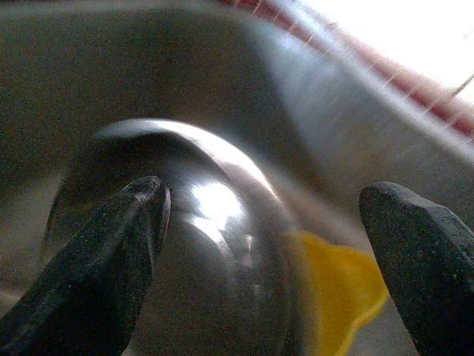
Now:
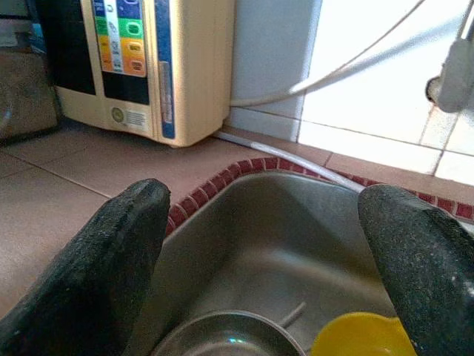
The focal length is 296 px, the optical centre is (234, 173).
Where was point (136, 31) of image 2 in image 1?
out of view
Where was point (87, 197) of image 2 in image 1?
out of view
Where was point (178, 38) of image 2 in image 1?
out of view
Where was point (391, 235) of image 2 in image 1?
on the gripper
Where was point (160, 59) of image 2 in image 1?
out of view
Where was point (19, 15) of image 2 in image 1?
out of view
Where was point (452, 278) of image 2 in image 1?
on the gripper
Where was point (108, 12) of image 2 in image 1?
out of view
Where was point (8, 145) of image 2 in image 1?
out of view
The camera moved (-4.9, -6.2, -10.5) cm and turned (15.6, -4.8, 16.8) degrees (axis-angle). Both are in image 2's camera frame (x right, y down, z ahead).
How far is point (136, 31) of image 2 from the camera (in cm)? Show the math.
Same point in image 1: out of view, so can't triangulate
Estimated depth: about 31.5 cm
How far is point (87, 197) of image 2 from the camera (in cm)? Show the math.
Same point in image 1: out of view, so can't triangulate
Estimated depth: about 28.8 cm
